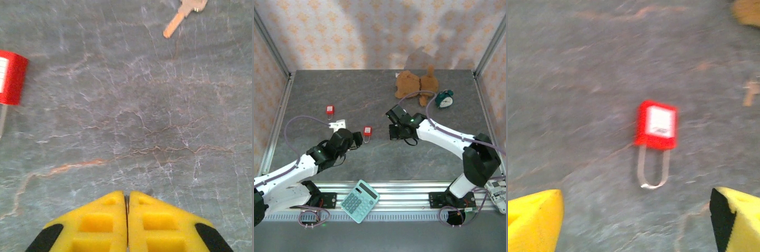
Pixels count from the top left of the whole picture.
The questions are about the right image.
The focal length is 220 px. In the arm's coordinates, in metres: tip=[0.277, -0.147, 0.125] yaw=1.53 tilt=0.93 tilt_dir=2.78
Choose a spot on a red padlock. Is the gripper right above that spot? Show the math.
Red padlock: at (656, 124)
Going straight down, the gripper lands at: (587, 207)
Gap right in the picture ≈ 0.059 m
Gap up in the picture ≈ 0.077 m
Picture right, in the arm's axes = (cos(yaw), sin(yaw)) = (cos(1.53), sin(1.53)) = (0.041, 0.999)
Picture up, in the arm's axes = (-sin(yaw), cos(yaw)) = (-0.999, 0.041)
Move = gap right * picture right + gap up * picture up = 0.059 * (0.041, 0.999) + 0.077 * (-0.999, 0.041) = (-0.075, 0.062) m
Target = tip + move = (0.277, -0.147) + (-0.075, 0.062) = (0.202, -0.085) m
Length of the move = sqrt((-0.075)^2 + 0.062^2) = 0.097 m
Lined up (within 0.02 m)? 0.097 >= 0.02, so no
